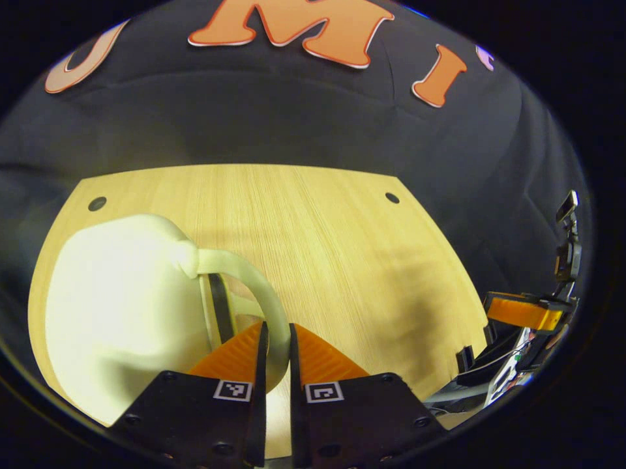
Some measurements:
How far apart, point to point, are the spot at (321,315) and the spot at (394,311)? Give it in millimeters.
163 millimeters
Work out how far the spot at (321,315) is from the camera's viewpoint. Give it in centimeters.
34.9 centimeters
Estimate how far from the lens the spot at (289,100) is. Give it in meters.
0.375 meters
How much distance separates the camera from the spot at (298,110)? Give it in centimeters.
41.1 centimeters
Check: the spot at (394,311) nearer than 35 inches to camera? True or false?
true
